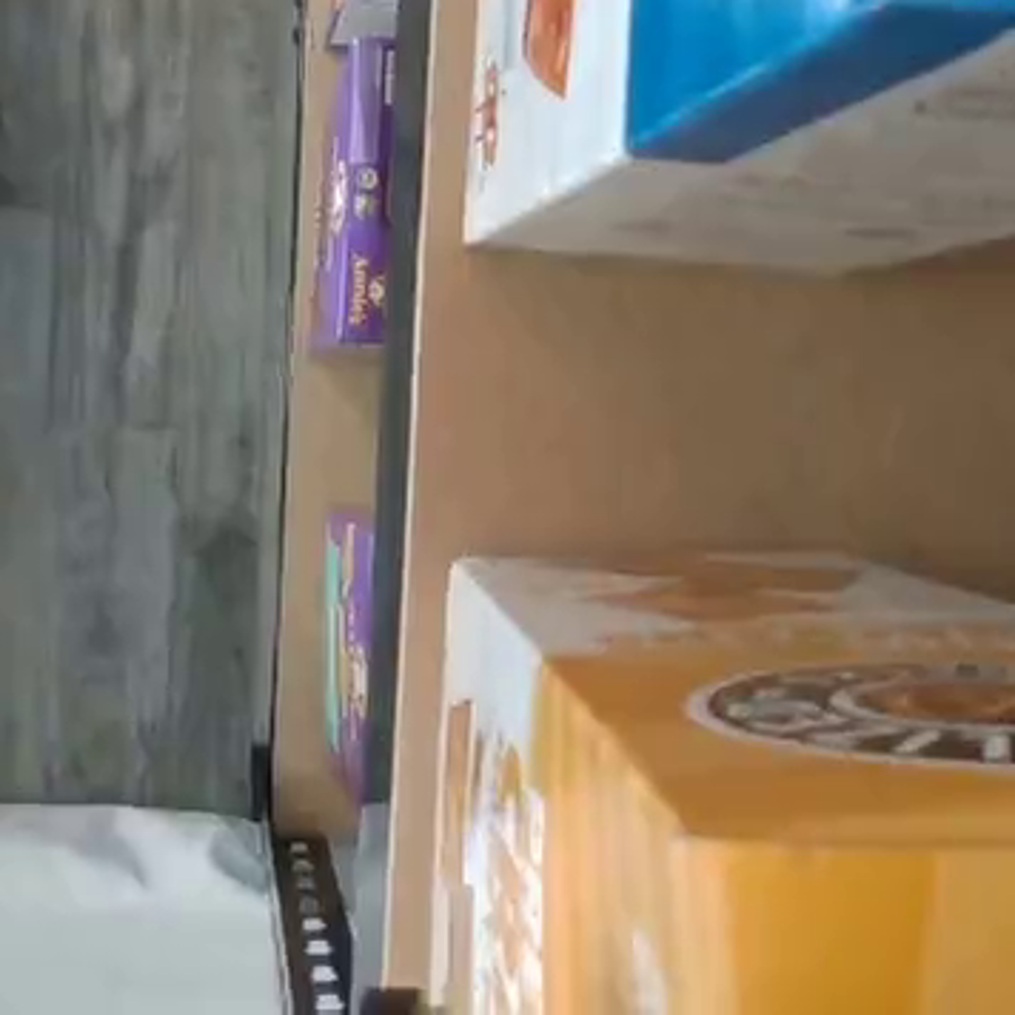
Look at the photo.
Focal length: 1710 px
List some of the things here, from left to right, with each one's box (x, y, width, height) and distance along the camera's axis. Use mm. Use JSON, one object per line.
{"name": "purple box", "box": [314, 43, 79, 308], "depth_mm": 773}
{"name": "purple box", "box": [325, 510, 48, 294], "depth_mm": 857}

